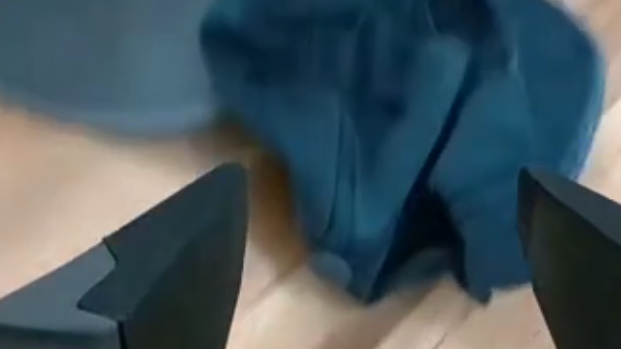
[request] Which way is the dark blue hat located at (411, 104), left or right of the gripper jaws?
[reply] right
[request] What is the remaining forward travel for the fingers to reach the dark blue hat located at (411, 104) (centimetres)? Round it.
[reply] ~15 cm
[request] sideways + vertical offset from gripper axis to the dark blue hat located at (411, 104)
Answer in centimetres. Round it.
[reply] right: 2 cm and down: 4 cm
